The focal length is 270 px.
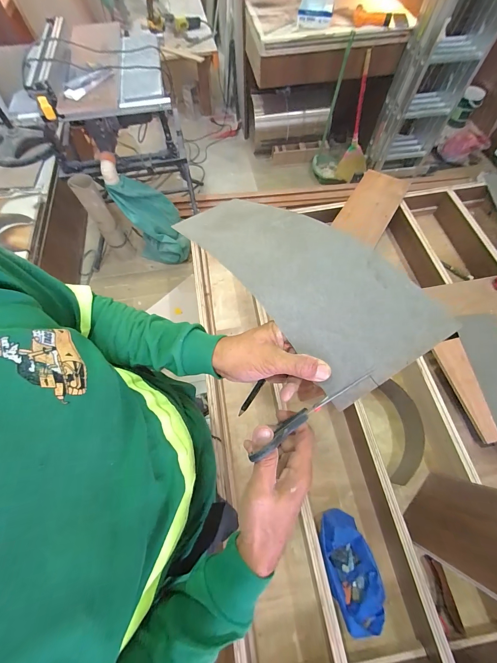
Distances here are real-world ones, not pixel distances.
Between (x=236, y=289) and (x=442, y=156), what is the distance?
1.76 meters

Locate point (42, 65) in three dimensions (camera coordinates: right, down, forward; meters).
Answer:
(-0.807, -1.042, 1.055)

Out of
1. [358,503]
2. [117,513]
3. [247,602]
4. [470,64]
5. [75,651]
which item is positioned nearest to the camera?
[75,651]

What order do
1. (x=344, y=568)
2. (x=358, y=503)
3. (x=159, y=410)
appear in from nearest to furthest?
(x=159, y=410), (x=344, y=568), (x=358, y=503)

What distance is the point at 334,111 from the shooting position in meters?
1.79

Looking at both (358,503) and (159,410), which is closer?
(159,410)

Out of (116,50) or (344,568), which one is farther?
(116,50)

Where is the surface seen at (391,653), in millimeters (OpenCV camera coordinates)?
(430, 968, 809)

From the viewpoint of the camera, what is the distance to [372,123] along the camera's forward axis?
1704 mm

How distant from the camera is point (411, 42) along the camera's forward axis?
1.32 m

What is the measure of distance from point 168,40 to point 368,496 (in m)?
3.00

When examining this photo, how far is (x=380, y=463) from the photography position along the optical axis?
3.187ft

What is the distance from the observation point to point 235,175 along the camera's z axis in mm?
2192

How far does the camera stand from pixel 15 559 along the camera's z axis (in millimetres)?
157

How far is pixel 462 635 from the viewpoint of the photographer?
2.649 ft

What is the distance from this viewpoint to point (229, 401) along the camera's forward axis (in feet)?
4.04

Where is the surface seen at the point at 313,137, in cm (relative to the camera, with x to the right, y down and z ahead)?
(47.2, -141.6, 196.7)

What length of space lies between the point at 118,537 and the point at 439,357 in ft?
3.92

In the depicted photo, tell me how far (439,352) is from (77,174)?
1.84 metres

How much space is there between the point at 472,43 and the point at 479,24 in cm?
7.3

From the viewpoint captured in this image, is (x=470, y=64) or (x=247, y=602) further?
(x=470, y=64)

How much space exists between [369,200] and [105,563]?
5.797 ft

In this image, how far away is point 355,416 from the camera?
3.518 ft
